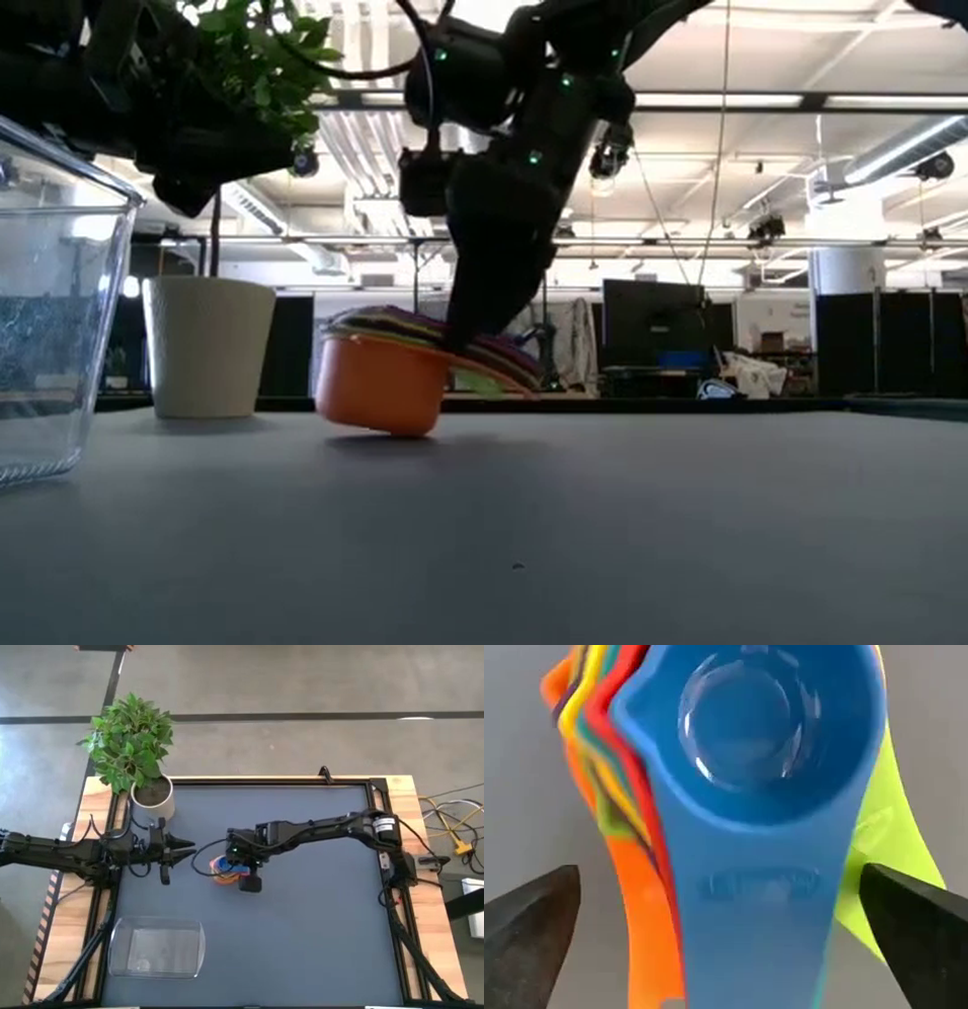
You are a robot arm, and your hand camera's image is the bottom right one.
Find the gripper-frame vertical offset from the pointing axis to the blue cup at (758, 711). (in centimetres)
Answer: 4.7 up
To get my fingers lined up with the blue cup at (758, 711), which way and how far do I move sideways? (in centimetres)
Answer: 0.5 right
